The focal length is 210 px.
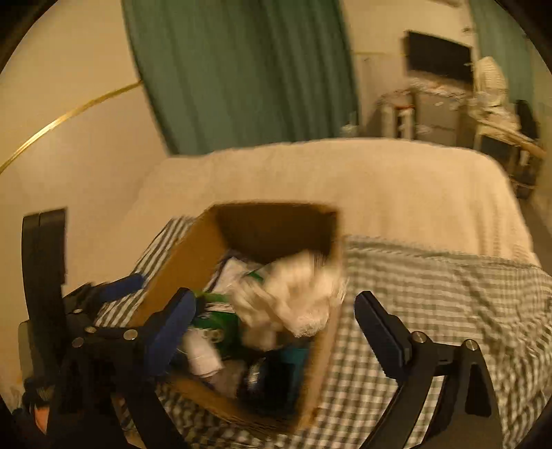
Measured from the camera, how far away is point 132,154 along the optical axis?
2.453ft

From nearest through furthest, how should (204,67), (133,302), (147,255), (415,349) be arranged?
(415,349) < (133,302) < (147,255) < (204,67)

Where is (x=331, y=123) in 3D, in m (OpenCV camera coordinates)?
(0.607, -1.169, 2.056)

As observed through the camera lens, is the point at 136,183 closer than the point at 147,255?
No

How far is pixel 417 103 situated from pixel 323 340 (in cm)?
192.5

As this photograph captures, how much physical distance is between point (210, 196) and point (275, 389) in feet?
1.660

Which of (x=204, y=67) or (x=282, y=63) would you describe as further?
(x=282, y=63)

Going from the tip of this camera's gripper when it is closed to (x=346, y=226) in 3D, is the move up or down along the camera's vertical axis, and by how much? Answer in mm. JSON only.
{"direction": "up", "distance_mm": 46}

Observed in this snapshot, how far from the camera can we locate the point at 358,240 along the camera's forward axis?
0.381 meters

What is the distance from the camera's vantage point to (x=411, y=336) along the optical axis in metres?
0.074

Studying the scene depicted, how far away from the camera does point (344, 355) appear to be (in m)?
0.257

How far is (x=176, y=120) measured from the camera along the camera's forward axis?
3.225 ft

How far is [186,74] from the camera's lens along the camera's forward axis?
959 mm

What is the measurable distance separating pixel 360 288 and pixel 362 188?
8.85 inches

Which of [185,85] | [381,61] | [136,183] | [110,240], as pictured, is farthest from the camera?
[381,61]

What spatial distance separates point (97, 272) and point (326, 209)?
650 mm

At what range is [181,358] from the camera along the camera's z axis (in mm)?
202

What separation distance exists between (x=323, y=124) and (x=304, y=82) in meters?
0.526

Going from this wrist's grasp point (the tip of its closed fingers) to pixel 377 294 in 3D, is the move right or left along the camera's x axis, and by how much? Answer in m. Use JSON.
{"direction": "right", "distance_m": 0.168}

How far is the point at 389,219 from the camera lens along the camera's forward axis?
388mm

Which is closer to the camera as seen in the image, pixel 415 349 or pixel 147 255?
pixel 415 349

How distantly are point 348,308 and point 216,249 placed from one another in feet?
0.809

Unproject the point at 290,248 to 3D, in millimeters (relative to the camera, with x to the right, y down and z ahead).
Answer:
(25, 28, 354)

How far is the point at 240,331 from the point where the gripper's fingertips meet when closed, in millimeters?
150

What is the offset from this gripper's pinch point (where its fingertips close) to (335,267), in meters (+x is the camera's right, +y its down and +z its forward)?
(0.059, -0.001, 0.078)

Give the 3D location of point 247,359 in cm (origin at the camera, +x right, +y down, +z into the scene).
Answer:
(-3.7, 16.7, 24.3)

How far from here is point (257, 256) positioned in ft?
1.297
